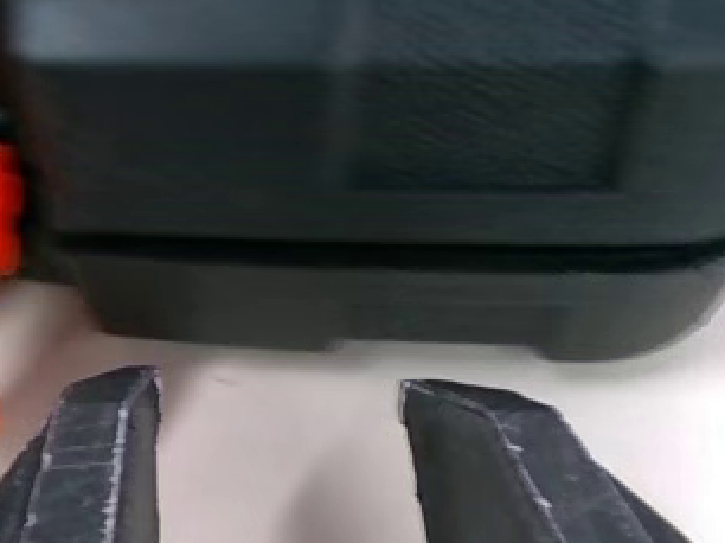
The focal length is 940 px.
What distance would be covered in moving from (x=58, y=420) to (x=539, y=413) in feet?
0.143

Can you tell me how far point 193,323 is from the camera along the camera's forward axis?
14.0 cm

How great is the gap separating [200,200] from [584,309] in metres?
0.054

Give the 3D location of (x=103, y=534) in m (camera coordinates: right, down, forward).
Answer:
(-0.018, 0.019, 0.065)

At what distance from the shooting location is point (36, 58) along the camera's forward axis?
102 millimetres

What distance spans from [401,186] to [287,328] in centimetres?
3.5

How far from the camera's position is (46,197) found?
11.7 cm

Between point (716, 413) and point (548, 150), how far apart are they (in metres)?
0.056

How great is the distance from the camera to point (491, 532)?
8.1cm

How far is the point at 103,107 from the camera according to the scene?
10.6 centimetres

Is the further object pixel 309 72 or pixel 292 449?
pixel 292 449

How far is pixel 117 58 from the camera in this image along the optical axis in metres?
0.102

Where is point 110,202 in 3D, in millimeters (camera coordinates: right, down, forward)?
(-31, -9, 116)

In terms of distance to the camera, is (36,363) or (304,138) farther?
(36,363)

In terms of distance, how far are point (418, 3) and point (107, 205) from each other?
0.043m

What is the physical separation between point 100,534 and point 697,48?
0.251 ft

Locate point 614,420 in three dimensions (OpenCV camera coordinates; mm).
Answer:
(36, 22, 141)

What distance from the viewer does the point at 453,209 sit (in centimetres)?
11.8

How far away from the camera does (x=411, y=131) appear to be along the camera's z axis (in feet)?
0.357

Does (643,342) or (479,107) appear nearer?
(479,107)

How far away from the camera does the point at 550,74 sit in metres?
0.104
